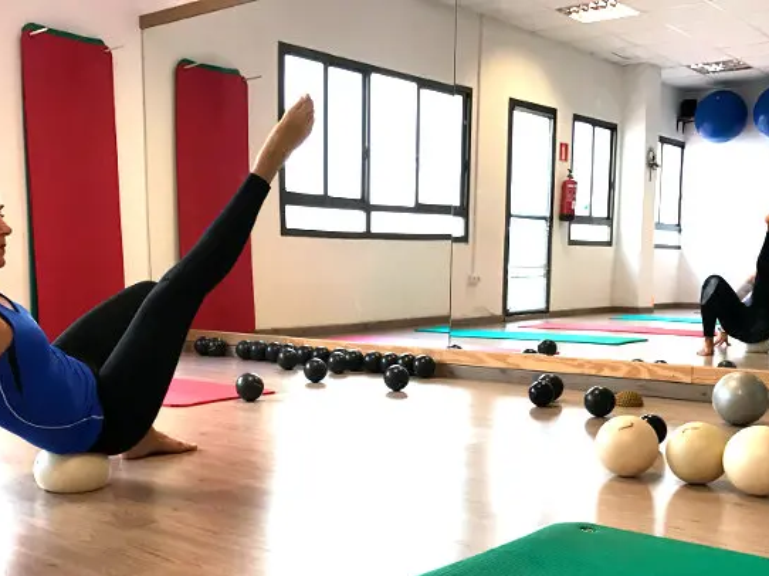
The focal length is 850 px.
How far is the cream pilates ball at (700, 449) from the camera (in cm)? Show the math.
Edges: (663, 453), (723, 453)
Real size ≈ 15.9 cm
Size in pixels = 723 − 663 = 60 px
Distance from the camera = focal length × real size / size in pixels = 850 × 15.9 / 60 = 225.2 cm
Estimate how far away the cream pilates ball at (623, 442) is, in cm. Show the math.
Edges: (595, 445), (659, 445)
Real size ≈ 17.8 cm
Size in pixels = 659 − 595 = 64 px
Distance from the camera = focal length × real size / size in pixels = 850 × 17.8 / 64 = 236.4 cm
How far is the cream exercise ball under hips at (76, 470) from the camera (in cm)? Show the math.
Edges: (32, 471), (110, 476)
Real size ≈ 20.0 cm
Size in pixels = √((110 − 32)² + (476 − 471)²) = 78 px
Distance from the camera = focal length × real size / size in pixels = 850 × 20.0 / 78 = 217.9 cm
